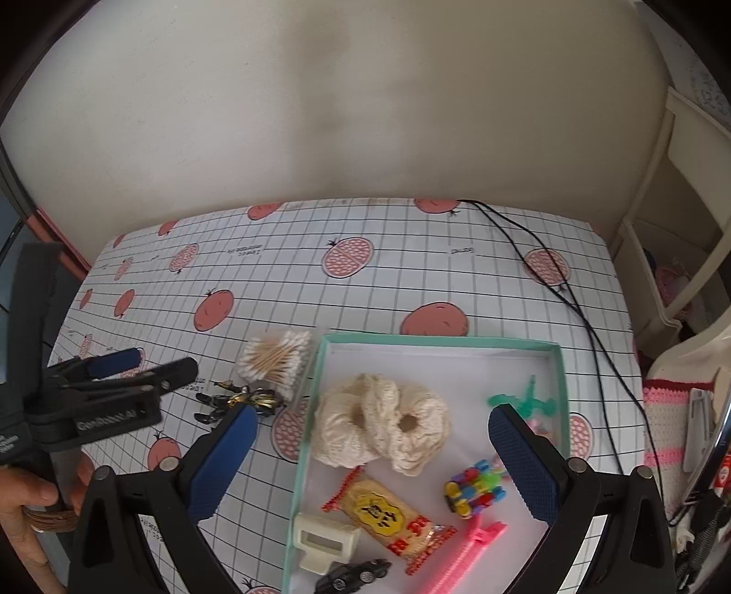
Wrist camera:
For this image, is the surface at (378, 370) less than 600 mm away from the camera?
yes
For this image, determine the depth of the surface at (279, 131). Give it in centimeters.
Depth: 34.9 cm.
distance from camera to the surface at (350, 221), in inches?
I'd estimate 15.1 in.
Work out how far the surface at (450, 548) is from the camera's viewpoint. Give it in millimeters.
Depth: 173 mm.
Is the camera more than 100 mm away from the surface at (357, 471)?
yes
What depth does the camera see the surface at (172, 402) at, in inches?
It's 11.3 in away.
